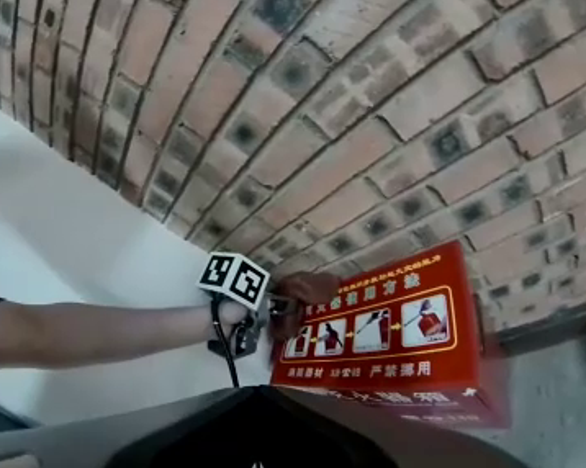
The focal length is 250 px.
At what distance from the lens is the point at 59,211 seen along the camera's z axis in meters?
0.37

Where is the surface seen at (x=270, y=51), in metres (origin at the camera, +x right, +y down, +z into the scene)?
(-0.020, -0.205, 0.249)

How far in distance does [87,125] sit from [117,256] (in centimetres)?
25.8

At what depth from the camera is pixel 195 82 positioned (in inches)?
11.01

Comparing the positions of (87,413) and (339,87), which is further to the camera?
(87,413)

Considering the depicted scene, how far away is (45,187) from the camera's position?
36.1 centimetres

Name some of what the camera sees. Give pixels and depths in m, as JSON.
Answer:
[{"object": "red box", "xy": [387, 329], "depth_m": 0.322}]

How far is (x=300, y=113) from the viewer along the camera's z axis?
29.5 centimetres

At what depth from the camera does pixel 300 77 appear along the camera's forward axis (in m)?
0.27

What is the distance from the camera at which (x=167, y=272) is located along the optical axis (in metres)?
0.48

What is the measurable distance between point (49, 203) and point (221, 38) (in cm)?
45.3

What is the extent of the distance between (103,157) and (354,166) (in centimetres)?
43.5

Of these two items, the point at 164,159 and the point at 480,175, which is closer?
the point at 480,175

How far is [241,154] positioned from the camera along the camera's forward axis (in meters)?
0.35

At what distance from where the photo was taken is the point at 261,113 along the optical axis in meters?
0.30

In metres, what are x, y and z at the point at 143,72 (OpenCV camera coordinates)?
(-0.192, -0.225, 0.272)

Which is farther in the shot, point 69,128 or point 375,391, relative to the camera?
point 69,128

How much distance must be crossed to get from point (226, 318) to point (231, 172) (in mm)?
223
